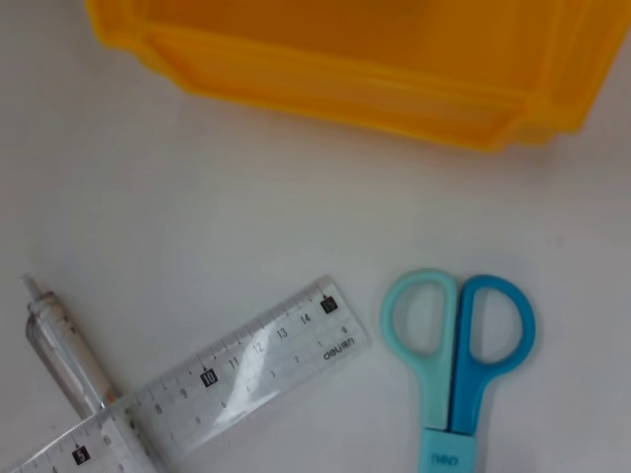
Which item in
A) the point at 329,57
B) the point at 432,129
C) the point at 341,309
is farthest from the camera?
the point at 341,309

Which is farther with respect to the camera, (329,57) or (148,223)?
(148,223)

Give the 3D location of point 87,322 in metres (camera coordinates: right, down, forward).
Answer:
(-0.089, 0.032, 0.227)

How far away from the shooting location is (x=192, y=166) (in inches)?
9.21

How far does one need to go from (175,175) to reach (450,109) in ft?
0.366

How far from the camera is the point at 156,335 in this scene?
22.4cm

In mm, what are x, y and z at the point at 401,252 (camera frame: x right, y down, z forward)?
(30, 6, 221)

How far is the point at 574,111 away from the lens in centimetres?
15.8

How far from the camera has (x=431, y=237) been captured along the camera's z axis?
0.221m

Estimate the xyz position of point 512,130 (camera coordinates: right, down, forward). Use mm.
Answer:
(55, -31, 174)

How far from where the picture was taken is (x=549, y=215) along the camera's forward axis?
219mm

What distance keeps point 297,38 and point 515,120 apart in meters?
0.103

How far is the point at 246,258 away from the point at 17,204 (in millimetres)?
94

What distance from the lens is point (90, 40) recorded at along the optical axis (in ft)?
0.809

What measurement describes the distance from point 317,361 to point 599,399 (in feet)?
0.322

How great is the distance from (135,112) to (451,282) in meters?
0.140

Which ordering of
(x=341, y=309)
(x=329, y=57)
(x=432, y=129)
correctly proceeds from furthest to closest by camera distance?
(x=341, y=309) > (x=432, y=129) > (x=329, y=57)

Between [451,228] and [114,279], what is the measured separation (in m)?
0.128

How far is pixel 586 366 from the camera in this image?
0.210m

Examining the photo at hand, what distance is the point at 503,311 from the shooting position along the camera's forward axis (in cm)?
21.5

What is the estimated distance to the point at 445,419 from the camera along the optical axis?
0.207 metres

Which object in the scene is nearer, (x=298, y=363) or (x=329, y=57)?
(x=329, y=57)

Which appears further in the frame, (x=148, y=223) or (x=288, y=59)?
(x=148, y=223)
